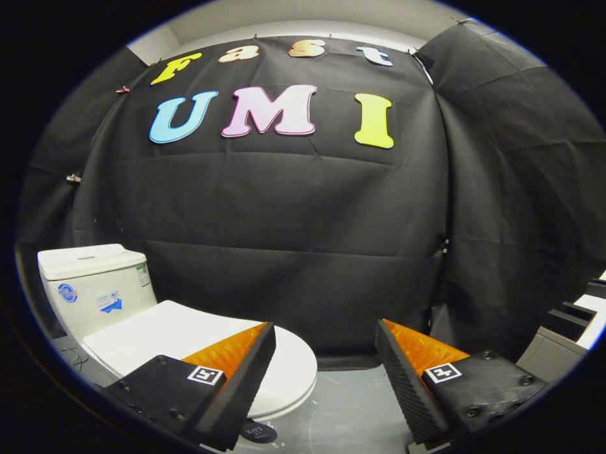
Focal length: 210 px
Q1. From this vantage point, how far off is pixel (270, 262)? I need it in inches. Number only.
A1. 28.3

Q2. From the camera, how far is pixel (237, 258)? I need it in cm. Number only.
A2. 71.3

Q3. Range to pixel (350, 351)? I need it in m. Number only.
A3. 0.728

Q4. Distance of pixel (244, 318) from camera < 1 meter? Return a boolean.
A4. True

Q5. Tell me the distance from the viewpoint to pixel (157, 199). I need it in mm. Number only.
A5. 702

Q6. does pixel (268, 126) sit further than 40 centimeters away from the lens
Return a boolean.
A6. True

